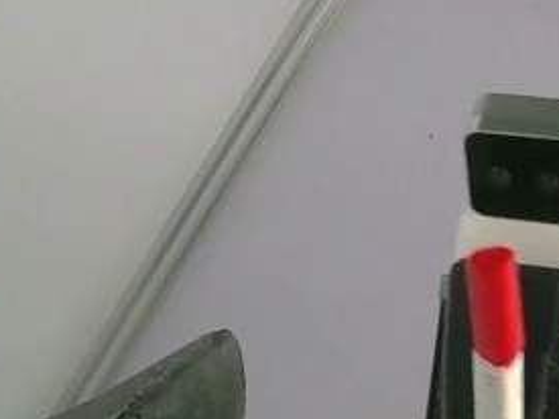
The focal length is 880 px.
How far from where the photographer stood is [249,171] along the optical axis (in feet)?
3.299

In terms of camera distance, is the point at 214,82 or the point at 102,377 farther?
the point at 102,377

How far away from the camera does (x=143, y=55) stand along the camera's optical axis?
87.2 centimetres

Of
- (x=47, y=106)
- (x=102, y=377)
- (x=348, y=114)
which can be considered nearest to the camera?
(x=47, y=106)

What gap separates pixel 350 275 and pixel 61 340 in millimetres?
313

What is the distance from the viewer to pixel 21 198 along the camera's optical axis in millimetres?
862

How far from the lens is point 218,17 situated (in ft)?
3.007

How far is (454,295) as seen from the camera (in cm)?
28.2

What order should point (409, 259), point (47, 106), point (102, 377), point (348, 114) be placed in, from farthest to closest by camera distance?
point (102, 377) > point (348, 114) > point (409, 259) > point (47, 106)

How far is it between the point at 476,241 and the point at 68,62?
0.581 metres

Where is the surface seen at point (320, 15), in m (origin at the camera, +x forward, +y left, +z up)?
(0.979, -0.048, 0.211)

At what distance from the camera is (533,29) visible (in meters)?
0.871

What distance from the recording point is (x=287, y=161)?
3.231ft

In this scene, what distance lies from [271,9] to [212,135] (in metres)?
0.151

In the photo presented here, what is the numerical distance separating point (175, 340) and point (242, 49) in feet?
1.064

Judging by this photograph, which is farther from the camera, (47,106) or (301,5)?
(301,5)

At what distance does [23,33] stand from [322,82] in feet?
1.049

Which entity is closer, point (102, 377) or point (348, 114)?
point (348, 114)

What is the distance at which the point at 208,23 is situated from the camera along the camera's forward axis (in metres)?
0.909

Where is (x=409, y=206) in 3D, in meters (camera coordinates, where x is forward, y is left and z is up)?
(0.908, -0.136, 0.003)

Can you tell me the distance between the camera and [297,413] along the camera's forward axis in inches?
36.63

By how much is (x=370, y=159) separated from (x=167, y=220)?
0.239 metres

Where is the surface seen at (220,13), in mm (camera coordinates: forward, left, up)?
(914, 52, 193)
